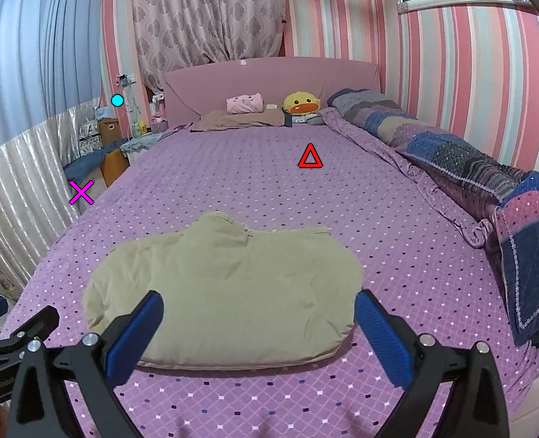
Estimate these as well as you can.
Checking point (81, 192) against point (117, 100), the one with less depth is point (81, 192).
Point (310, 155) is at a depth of 108 cm.
